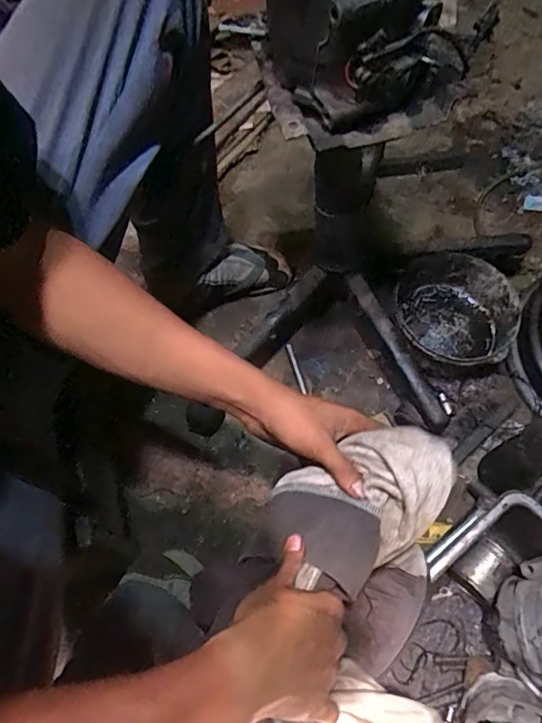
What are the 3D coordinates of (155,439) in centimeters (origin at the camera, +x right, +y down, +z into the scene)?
(-17.9, 12.1, 78.9)

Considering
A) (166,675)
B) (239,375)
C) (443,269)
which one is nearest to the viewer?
(166,675)

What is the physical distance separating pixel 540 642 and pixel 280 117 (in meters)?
0.586

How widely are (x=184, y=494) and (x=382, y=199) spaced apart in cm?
62.7

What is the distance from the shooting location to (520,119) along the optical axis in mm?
1030

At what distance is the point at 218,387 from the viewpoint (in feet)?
1.490

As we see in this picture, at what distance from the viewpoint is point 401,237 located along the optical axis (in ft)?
2.985

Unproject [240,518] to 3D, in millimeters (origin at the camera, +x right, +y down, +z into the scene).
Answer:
(-45, 234, 746)

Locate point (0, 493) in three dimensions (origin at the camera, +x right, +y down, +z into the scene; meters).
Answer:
(-0.231, 0.113, 0.435)

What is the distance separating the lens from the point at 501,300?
0.805 m

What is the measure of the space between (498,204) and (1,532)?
37.61 inches

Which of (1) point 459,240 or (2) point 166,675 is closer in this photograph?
(2) point 166,675

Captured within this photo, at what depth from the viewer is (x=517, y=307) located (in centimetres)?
78.4

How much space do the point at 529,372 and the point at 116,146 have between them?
2.178 ft

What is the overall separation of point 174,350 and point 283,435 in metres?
0.121

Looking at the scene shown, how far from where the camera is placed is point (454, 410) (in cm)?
78.5

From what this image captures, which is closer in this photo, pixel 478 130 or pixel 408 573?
pixel 408 573

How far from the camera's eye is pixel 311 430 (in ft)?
1.442

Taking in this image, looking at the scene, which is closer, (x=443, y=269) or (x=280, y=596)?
(x=280, y=596)

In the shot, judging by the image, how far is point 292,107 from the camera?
1.637 feet

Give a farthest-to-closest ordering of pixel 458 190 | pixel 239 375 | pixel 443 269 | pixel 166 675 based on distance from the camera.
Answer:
pixel 458 190 > pixel 443 269 > pixel 239 375 > pixel 166 675

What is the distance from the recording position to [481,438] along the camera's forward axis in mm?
757

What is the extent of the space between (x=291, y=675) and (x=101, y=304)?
1.040ft
